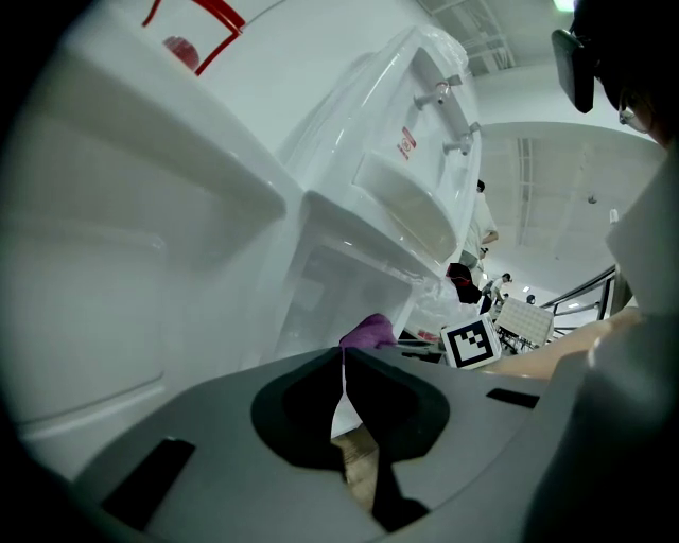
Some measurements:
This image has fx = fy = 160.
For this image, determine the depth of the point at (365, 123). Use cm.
11.4 cm

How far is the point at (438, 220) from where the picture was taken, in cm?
15.0 cm

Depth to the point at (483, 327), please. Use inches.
6.4 in

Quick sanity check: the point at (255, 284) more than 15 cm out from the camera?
no

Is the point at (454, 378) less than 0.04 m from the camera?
no

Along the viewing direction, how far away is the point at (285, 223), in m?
0.104 m

